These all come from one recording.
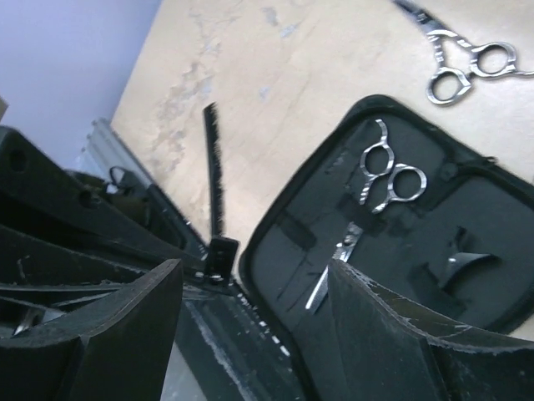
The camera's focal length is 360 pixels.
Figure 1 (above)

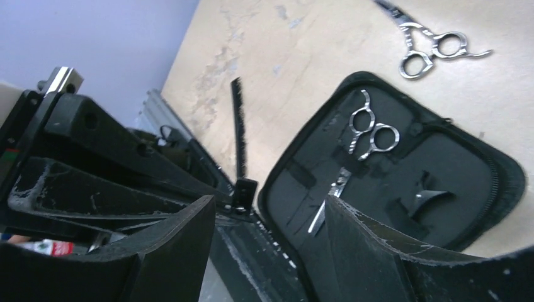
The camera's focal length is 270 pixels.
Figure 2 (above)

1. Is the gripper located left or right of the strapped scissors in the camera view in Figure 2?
left
